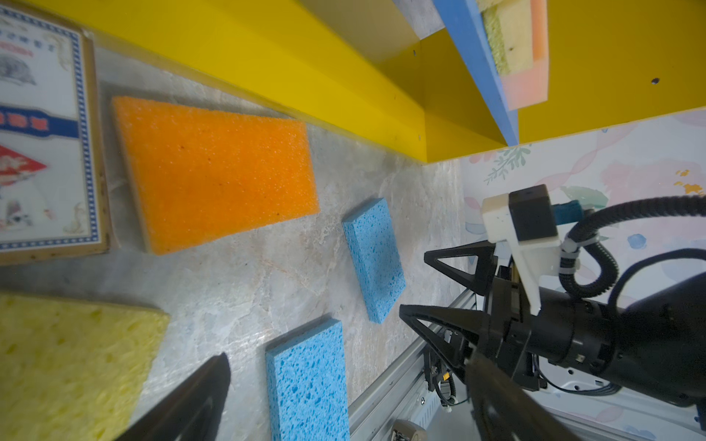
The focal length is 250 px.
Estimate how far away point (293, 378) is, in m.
0.185
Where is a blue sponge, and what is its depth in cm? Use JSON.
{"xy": [368, 232], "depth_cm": 27.3}
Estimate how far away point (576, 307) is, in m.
0.201
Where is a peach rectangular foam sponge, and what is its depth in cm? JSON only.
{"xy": [221, 172], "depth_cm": 14.4}
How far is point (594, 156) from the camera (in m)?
0.571
